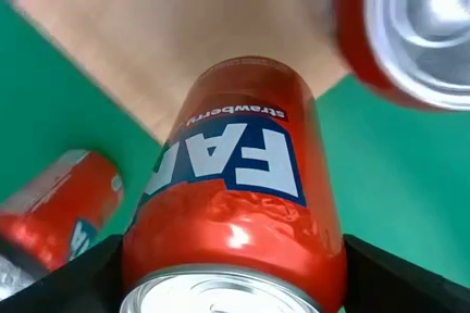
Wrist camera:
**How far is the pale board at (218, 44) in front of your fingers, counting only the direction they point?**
0.125 metres

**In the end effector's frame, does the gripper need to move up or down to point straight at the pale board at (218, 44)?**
up

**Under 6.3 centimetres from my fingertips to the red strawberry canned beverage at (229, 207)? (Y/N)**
Y

